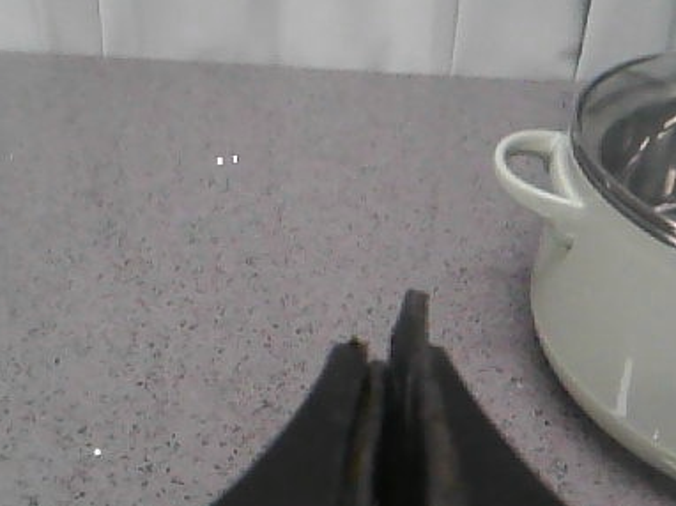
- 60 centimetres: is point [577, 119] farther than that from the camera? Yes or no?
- no
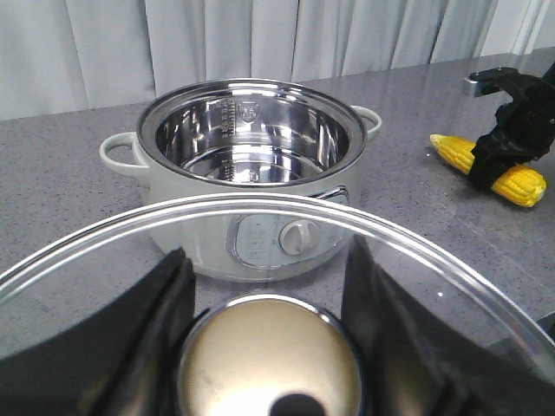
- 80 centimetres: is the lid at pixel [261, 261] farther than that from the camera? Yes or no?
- no
